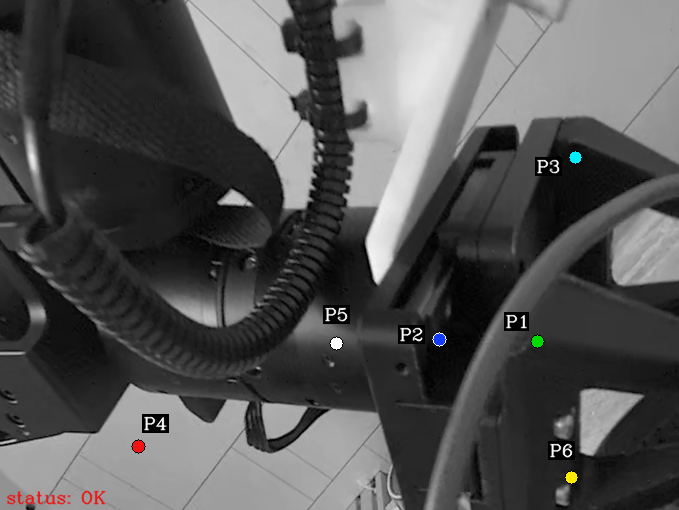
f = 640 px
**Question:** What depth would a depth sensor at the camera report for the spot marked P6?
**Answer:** Around 13.6 centimeters.

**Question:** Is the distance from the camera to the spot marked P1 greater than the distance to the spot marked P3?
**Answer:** no

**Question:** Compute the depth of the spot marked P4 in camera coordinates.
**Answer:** 75.5 centimeters, roughly.

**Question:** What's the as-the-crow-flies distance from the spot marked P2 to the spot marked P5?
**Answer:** Around 3.5 centimeters, point to point.

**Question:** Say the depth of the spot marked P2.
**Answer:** Looks like 13.9 centimeters.

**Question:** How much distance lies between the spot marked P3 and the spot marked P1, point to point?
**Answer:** Roughly 7.1 centimeters.

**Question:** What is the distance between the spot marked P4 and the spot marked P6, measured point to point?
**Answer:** I'd say 69.9 centimeters.

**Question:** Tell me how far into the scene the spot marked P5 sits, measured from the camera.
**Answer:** About 16.5 centimeters from the camera.

